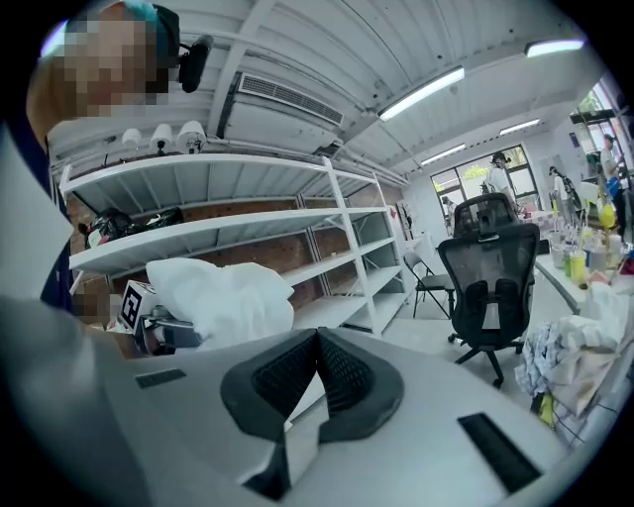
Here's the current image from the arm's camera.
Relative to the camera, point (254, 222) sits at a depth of 79.3 cm.
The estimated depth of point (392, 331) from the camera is 149.5 cm.
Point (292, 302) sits 155.4 cm from the camera.
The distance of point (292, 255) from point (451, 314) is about 154.5 cm.
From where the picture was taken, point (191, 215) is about 104.9 cm away.
